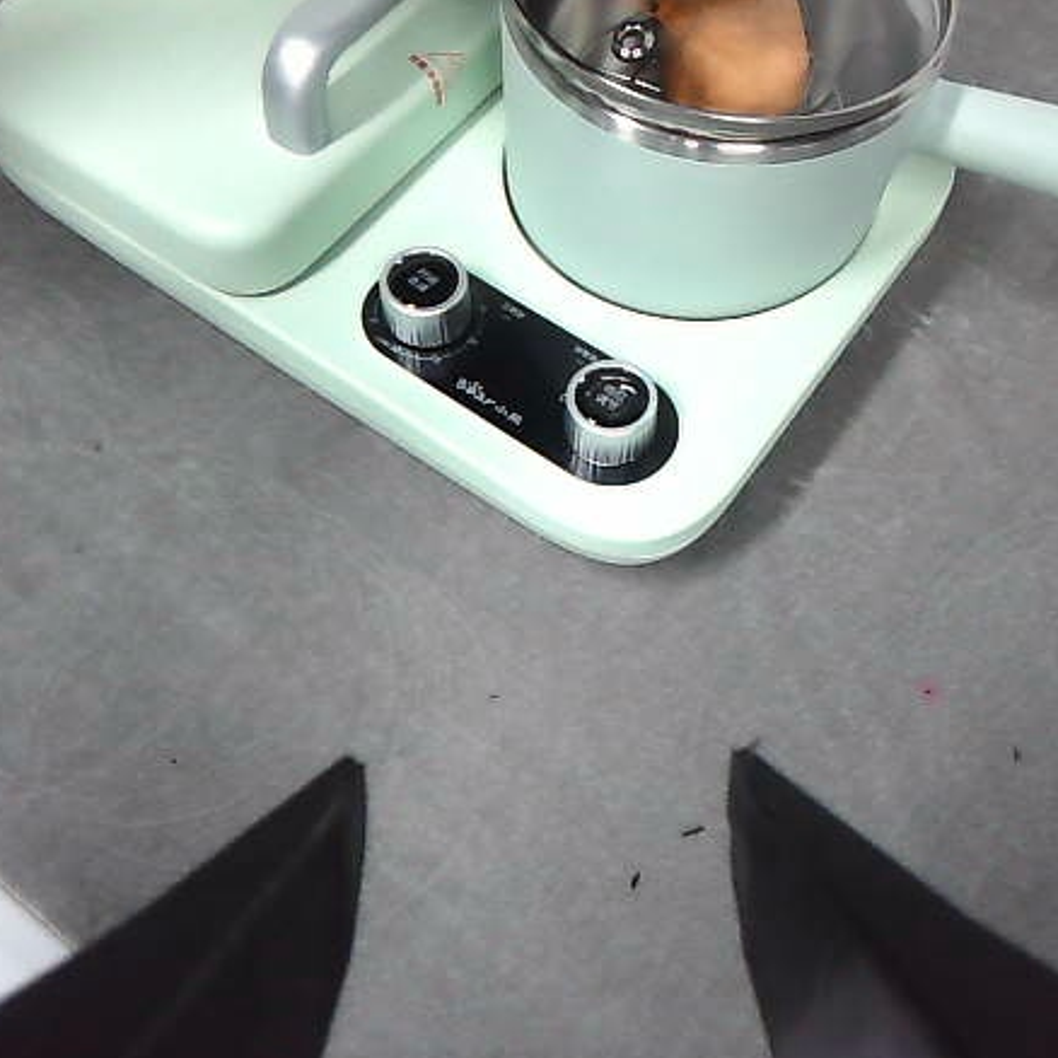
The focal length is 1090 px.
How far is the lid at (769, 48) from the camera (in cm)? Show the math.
True span ≈ 13.7 cm
Endpoints: (530, 48), (945, 48)
Apparent span = 945 - 530 = 415 px
Distance = focal length × true span / apparent span = 1090 × 13.7 / 415 = 36.0 cm
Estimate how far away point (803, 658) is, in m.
0.42
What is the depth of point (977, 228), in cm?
51.6
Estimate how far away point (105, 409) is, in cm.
46.5
